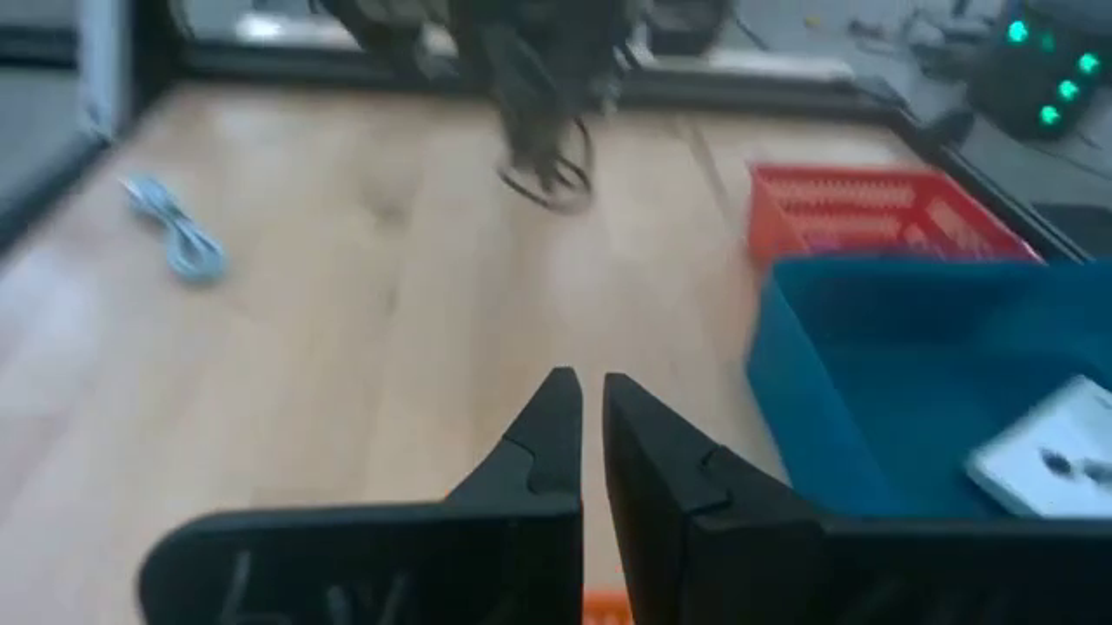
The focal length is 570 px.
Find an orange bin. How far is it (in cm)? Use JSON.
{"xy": [824, 209], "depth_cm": 41.3}
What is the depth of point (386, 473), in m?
0.26
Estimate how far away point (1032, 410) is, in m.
0.32
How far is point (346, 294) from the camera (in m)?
0.34
